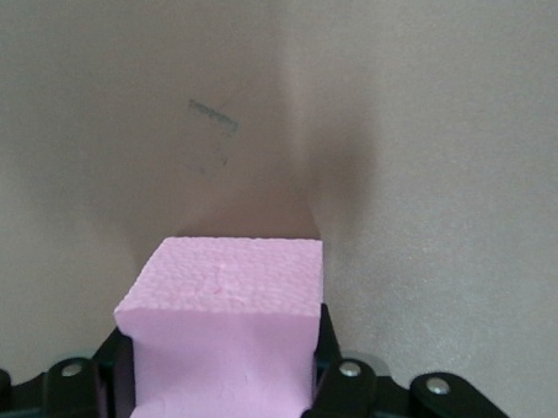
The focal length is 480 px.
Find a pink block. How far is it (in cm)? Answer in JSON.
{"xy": [220, 312], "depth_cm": 12.5}
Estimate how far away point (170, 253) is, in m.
0.163
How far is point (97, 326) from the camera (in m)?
0.196
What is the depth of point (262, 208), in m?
0.178
